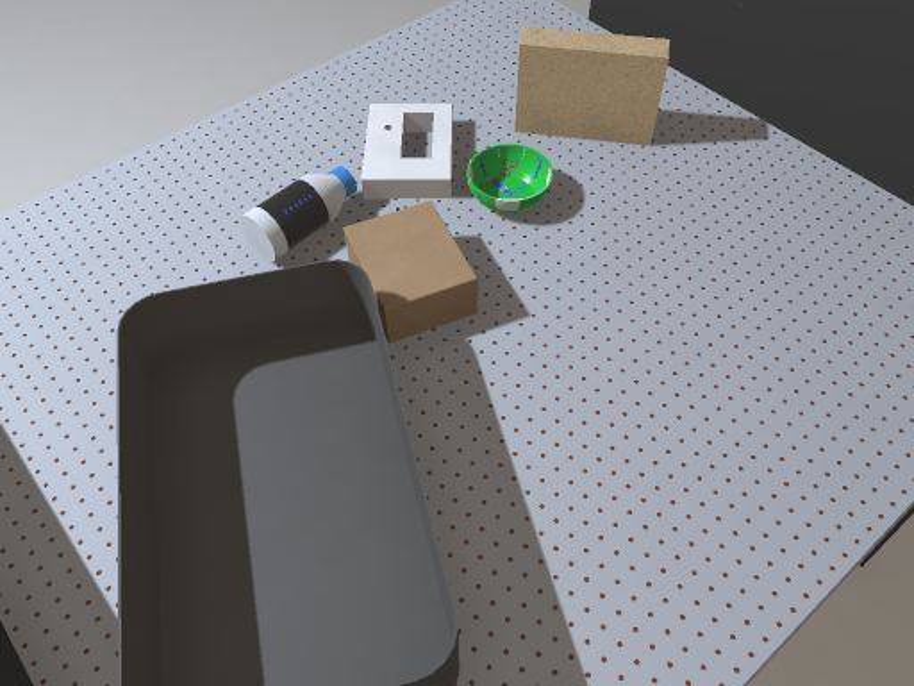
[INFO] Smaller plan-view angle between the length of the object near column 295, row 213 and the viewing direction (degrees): 44
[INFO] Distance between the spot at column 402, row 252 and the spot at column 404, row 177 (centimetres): 12.4
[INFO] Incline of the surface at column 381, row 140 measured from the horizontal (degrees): 1
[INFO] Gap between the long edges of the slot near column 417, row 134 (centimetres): 3.2
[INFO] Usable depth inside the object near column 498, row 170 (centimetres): 2.9
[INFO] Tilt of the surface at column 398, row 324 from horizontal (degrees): 90
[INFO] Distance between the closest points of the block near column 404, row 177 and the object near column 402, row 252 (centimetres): 5.3
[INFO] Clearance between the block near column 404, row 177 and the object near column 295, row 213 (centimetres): 1.0
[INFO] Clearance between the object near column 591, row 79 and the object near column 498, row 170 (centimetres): 6.0
